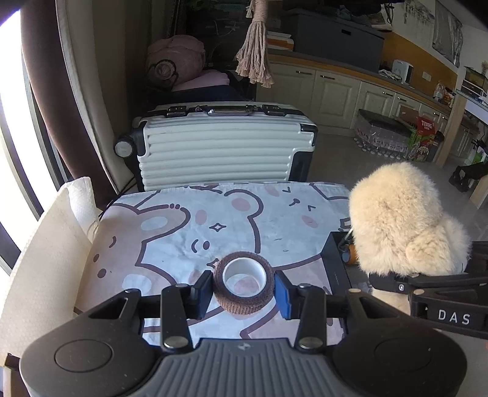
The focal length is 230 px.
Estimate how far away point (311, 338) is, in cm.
6.2
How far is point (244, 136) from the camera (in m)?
0.53
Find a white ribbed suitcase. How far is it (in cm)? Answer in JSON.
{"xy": [183, 143], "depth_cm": 51.8}
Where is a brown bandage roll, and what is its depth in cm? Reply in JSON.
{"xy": [231, 302], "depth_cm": 13.1}
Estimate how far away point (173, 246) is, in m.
0.46
